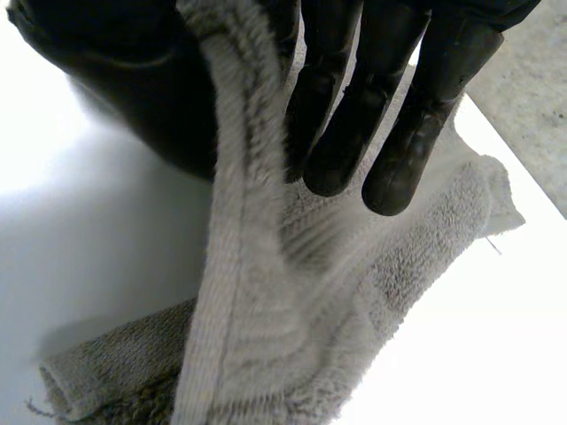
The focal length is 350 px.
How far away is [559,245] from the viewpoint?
1.511 ft

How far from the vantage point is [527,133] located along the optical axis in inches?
21.56

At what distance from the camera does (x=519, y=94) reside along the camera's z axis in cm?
54.5

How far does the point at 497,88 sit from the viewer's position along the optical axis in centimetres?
56.3

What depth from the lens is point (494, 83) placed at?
0.565m

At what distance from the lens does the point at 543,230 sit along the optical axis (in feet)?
1.505

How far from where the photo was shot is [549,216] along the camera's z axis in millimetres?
494

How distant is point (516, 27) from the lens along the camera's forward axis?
20.97 inches

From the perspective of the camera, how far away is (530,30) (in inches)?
20.56

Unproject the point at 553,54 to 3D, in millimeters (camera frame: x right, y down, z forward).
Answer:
(402, -229, 510)
